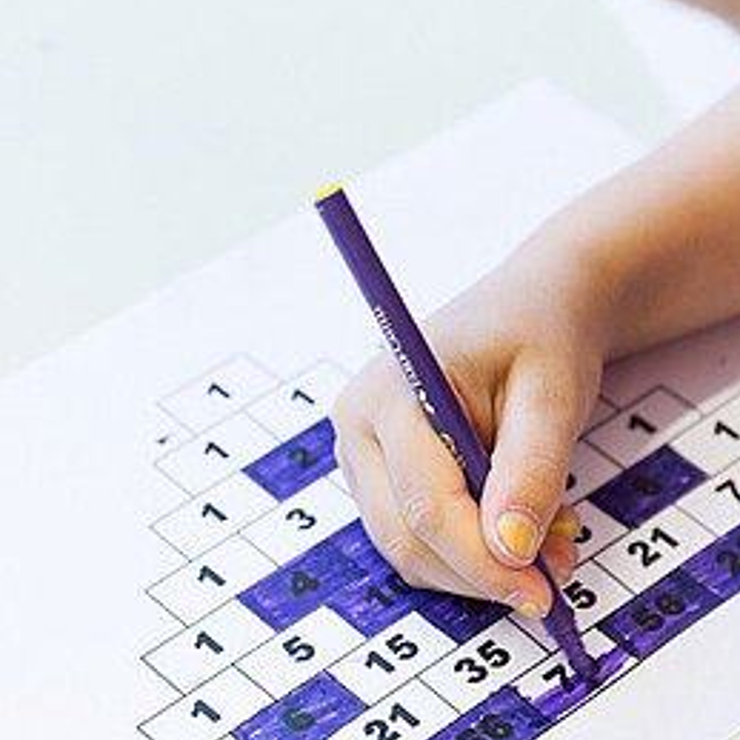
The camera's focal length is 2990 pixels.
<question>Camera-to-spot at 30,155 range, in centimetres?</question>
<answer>95.3 cm.</answer>
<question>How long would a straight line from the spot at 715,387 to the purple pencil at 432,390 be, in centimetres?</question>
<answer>Roughly 9.7 cm.</answer>
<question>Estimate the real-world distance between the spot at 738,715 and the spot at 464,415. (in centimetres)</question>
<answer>I'd say 11.5 cm.</answer>
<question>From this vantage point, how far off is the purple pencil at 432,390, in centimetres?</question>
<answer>The camera is 81.6 cm from the purple pencil at 432,390.</answer>
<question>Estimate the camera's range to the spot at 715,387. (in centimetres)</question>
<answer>It's roughly 87.2 cm from the lens.</answer>
